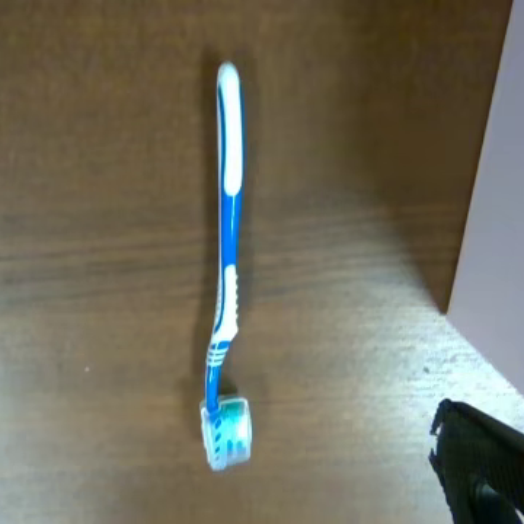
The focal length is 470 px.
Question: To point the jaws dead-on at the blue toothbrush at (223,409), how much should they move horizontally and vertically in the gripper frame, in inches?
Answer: right 0.2 in, down 3.7 in

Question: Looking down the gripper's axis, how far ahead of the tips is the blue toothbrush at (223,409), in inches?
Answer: 4.2 in

